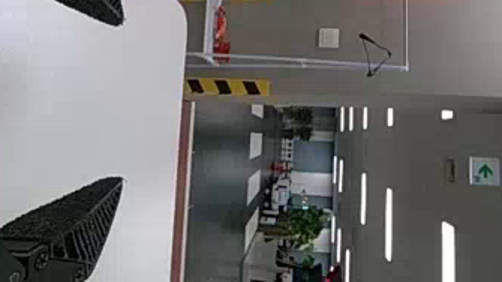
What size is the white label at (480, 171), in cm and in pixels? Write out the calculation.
Actual size ≈ 23.4 cm
Endpoints: (469, 171), (499, 171)
Apparent size = 499 − 469 = 30 px
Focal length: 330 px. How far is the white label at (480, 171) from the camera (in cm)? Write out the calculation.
Distance = focal length × actual size ÷ apparent size = 330 × 23.4 ÷ 30 = 257.4 cm
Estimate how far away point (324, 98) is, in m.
2.19
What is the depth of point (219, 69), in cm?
211.0
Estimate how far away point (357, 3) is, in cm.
204.3
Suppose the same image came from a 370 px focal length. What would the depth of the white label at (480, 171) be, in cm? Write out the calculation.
Distance = focal length × actual size ÷ apparent size = 370 × 23.4 ÷ 30 = 288.6 cm
